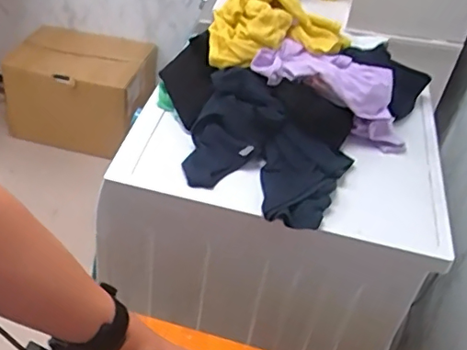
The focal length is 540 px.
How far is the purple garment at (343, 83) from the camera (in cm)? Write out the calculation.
Edge pixels: (252, 58), (406, 148)
Actual size ≈ 30.9 cm
Size in the image = √((406 − 252)² + (148 − 58)²) = 178 px
Distance = focal length × actual size ÷ size in the image = 540 × 30.9 ÷ 178 = 93.7 cm
